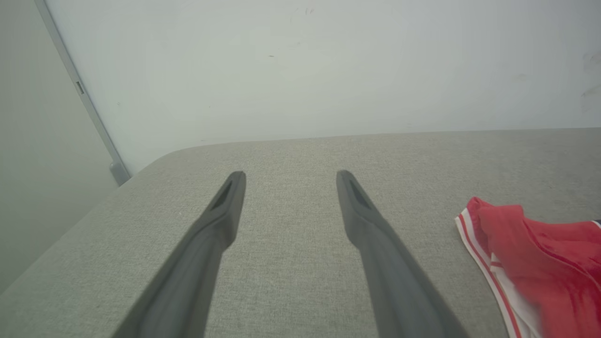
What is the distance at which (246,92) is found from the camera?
0.665m

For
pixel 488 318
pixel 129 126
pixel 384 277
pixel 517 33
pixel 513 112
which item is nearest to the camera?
pixel 384 277

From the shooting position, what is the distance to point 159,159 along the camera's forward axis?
1.710ft

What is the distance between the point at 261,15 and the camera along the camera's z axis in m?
0.563

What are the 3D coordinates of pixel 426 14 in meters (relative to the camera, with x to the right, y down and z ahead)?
(0.296, -0.346, 0.531)

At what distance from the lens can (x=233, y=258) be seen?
0.241 meters

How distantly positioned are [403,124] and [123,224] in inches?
26.85

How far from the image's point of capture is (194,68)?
0.641 m

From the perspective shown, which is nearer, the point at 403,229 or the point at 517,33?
the point at 403,229

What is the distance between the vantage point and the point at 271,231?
269 mm

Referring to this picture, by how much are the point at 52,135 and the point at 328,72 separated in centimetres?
79.4

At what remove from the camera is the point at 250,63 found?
62.2 cm

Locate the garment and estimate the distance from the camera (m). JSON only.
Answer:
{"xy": [540, 253], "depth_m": 0.150}

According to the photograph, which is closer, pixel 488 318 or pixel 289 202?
pixel 488 318

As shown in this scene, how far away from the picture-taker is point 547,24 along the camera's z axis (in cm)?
51.5

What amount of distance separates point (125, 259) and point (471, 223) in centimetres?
37.5

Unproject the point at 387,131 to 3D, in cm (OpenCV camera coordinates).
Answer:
(25.6, -8.8, 68.2)

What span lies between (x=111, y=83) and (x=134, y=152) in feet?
0.810
